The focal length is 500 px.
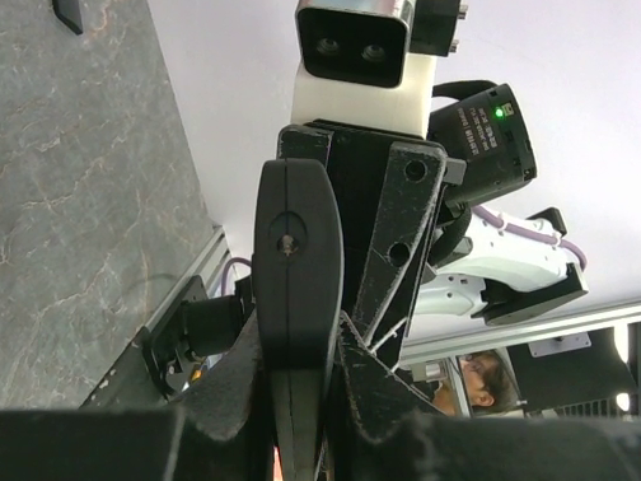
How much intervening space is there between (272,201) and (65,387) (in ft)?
1.05

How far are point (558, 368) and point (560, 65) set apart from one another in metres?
0.59

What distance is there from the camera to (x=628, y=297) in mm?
877

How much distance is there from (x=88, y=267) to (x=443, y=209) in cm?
27.7

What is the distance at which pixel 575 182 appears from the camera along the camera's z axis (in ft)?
2.67

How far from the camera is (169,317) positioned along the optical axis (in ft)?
1.68

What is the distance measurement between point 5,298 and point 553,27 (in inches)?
30.46

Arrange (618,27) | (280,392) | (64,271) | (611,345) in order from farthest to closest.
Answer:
(611,345) > (618,27) > (64,271) > (280,392)

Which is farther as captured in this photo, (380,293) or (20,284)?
(20,284)

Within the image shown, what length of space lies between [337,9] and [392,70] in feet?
0.11

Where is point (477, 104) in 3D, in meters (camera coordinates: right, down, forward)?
(0.085, -0.074, 0.274)

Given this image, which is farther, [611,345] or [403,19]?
[611,345]

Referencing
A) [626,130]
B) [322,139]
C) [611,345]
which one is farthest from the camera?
[611,345]

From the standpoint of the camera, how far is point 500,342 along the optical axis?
90.1cm

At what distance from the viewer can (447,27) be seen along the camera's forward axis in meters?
0.18

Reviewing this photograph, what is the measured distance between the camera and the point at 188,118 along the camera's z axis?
0.77 meters

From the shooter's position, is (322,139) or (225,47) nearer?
(322,139)

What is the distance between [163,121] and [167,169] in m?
0.07

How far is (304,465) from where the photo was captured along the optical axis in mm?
102

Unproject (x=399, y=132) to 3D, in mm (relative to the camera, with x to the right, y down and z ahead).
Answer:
(33, -45, 212)

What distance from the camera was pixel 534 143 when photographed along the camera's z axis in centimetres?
79.8

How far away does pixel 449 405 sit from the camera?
1.12 m

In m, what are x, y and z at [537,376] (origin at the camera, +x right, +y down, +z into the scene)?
(0.443, 0.277, 1.014)
